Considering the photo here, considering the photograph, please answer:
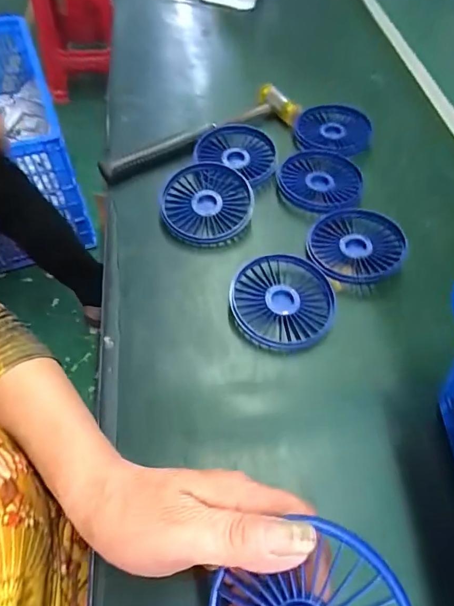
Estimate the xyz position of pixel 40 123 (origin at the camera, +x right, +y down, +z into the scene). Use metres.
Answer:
(-0.563, -0.543, 1.228)

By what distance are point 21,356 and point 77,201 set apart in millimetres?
962

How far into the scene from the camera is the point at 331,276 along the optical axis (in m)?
0.348

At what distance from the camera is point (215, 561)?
0.161m

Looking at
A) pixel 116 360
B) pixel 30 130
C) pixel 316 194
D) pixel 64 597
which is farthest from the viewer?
pixel 30 130

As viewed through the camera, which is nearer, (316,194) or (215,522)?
(215,522)

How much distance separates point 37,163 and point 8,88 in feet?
1.476

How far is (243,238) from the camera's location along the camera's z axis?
38.0 cm

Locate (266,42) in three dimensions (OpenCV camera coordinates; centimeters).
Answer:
(8.1, -53.5, 82.9)

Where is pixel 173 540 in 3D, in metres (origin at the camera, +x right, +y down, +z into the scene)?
(-0.023, 0.101, 0.164)

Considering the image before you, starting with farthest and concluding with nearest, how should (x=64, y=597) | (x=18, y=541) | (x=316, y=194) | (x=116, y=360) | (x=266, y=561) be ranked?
1. (x=316, y=194)
2. (x=116, y=360)
3. (x=64, y=597)
4. (x=18, y=541)
5. (x=266, y=561)

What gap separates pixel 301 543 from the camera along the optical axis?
158mm

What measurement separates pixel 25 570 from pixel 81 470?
5.2 cm

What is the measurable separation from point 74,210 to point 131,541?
111.9 cm

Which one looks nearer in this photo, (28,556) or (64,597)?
(28,556)

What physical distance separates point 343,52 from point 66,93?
1069 millimetres

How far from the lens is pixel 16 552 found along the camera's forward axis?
0.189 metres

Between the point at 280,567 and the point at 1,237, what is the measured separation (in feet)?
3.777

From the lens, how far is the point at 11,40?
3.832 ft

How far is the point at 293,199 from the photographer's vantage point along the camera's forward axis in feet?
1.319

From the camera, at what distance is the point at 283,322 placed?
0.328 meters

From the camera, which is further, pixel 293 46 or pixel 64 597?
pixel 293 46

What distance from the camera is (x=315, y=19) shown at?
33.11 inches
